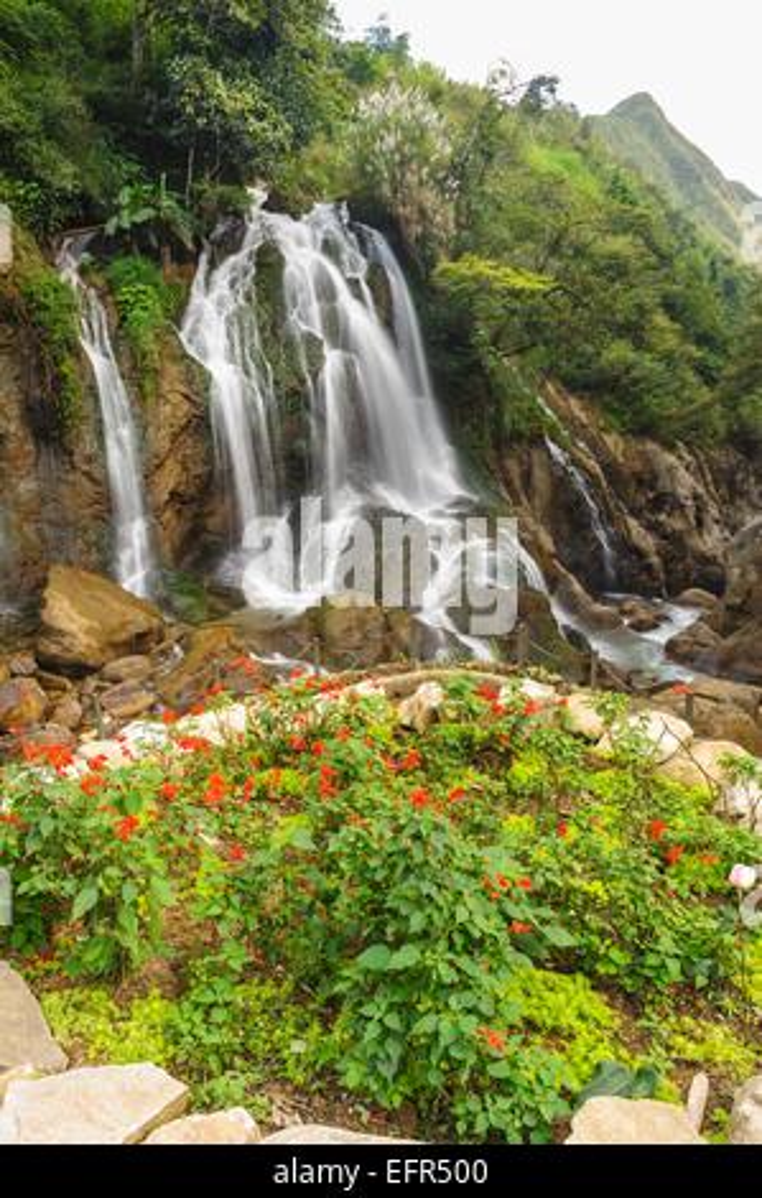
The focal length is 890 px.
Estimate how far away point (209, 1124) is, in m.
2.898
